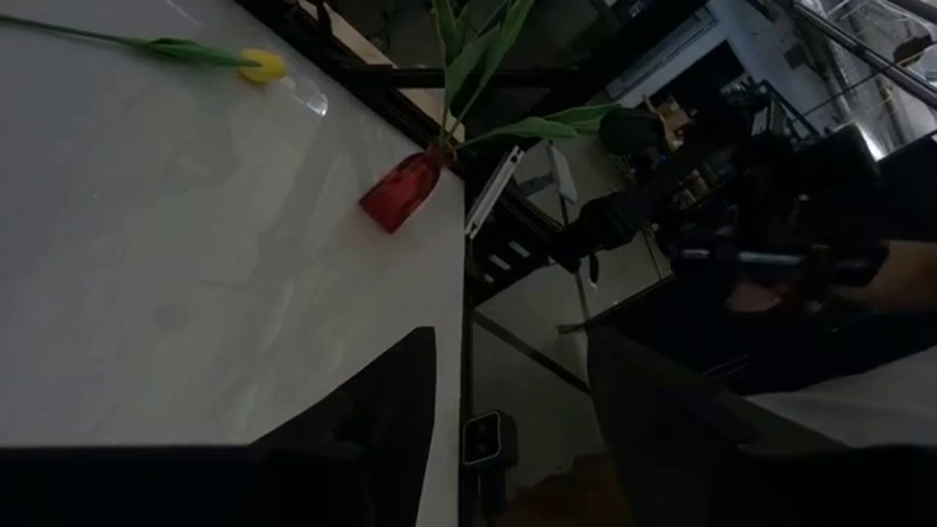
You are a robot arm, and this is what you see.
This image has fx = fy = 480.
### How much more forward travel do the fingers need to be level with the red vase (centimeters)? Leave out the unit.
40.4

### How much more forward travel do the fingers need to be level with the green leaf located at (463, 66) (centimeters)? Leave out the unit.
41.8

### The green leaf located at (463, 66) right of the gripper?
no

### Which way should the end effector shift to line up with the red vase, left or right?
left

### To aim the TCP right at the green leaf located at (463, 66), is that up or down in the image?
up

